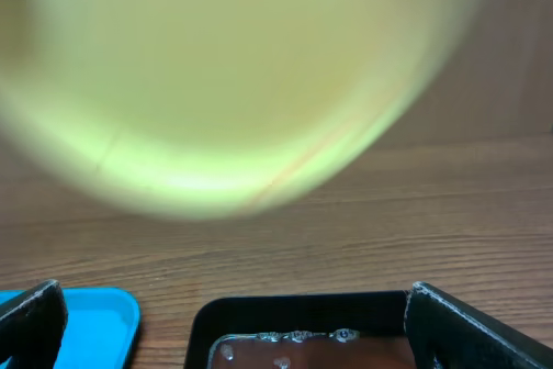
Input: Compute the distance along the gripper's forward axis from the finger tips to the small black tray at x=303, y=325.
Output: 13.3 centimeters
Input: Along the tool's pointing axis, how far past the tip is the turquoise tray at x=96, y=314?
Output: 17.8 centimeters
Input: Is the gripper currently to the right of the turquoise tray at x=96, y=314, so that it must move left?
Output: Yes
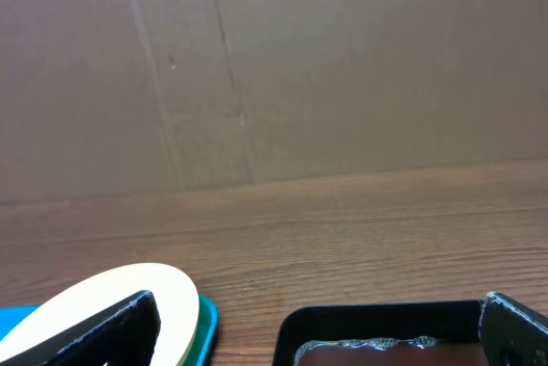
Input: Compute the distance along the gripper's forward axis from the finger tips to the black tray at x=383, y=318.
Output: 13.5 centimeters
Input: Is the gripper currently to the right of the black tray at x=383, y=318, so that it must move left?
Output: No
